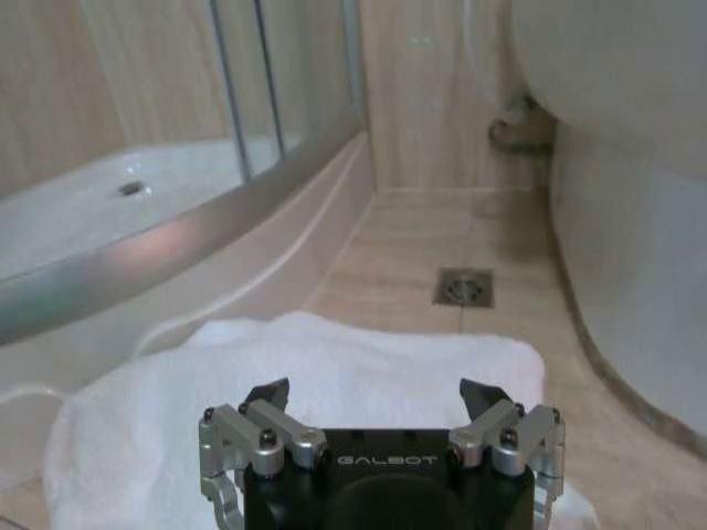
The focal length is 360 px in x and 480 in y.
true distance the point at column 177, row 398 to the point at column 384, row 157 (cm)	75.6
closer: the point at column 72, row 464 or the point at column 305, row 198	point at column 72, row 464
the point at column 262, row 367/the point at column 504, row 220 closer to camera	point at column 262, row 367
range to the point at column 149, row 36 (cm)	104.8
